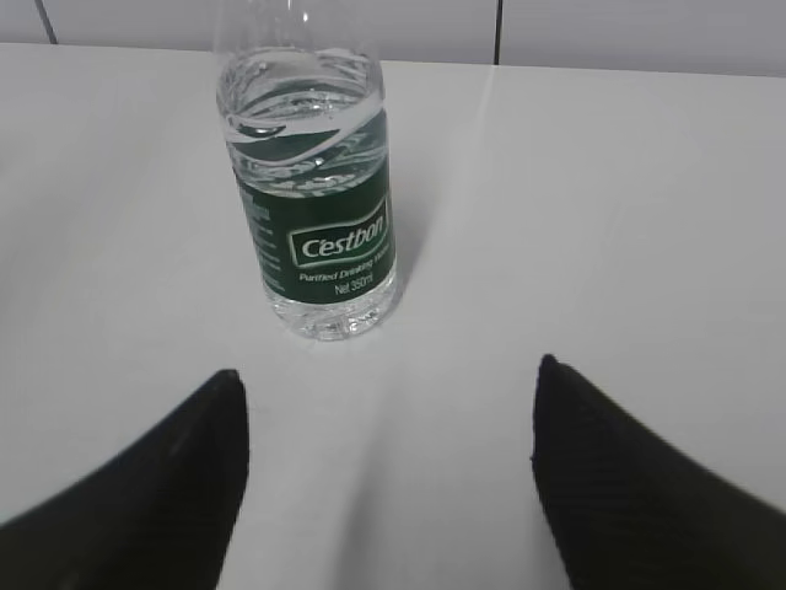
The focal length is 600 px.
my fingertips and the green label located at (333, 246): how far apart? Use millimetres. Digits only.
116

